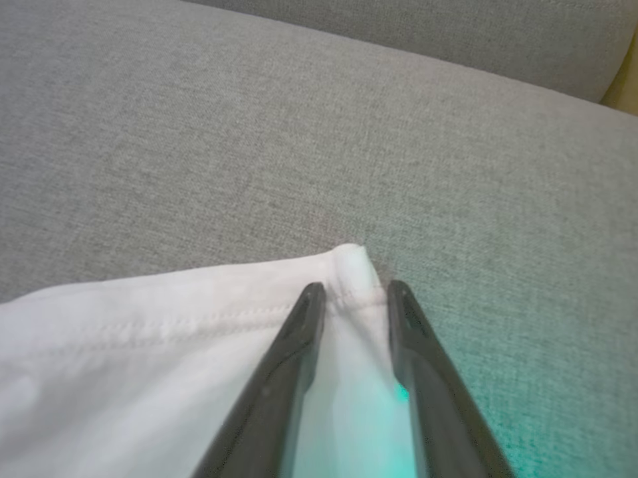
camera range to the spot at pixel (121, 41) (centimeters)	15
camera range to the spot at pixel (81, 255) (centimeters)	11
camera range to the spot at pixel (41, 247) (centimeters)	11
